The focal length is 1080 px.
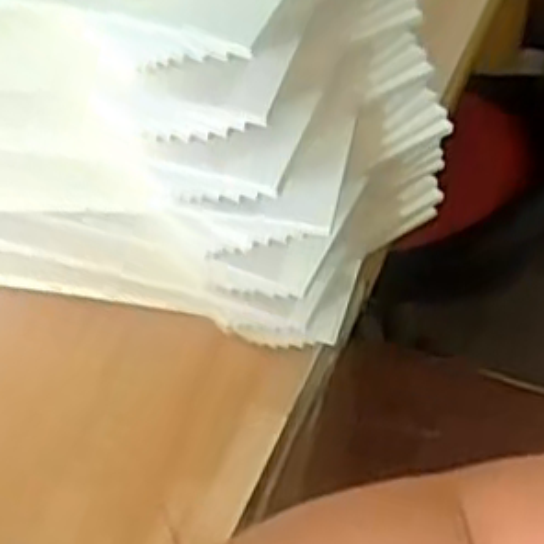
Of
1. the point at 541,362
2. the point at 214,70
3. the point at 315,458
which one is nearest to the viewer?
the point at 214,70

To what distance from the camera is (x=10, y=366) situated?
0.69 meters

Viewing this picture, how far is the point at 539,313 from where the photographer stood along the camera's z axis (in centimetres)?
162.6

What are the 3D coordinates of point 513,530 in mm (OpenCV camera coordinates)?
(73, 78, 329)

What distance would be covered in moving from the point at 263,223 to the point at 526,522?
0.27m

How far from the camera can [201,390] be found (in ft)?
2.20

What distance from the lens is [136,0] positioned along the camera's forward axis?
45.6 centimetres

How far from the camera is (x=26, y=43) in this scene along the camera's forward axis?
0.48m

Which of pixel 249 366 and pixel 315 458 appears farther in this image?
pixel 315 458

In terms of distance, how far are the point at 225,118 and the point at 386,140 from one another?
0.606 feet

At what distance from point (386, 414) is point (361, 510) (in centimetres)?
80.1

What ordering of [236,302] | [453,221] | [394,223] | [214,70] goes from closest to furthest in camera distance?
[214,70] → [236,302] → [394,223] → [453,221]

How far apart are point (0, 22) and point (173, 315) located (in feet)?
0.82

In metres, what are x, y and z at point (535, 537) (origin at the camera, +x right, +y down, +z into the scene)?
(0.079, 0.079, 0.324)

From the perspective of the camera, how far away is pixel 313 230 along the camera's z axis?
0.56 m

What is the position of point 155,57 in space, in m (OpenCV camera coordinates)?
(-0.051, -0.093, 0.469)

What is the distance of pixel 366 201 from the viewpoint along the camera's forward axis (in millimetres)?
687

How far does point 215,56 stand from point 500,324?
123.1cm

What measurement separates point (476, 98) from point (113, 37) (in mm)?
845

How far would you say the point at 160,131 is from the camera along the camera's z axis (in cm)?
51.1

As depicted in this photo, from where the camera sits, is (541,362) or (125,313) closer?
(125,313)

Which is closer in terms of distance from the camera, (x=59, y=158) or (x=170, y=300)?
(x=59, y=158)

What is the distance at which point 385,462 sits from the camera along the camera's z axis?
3.876 feet
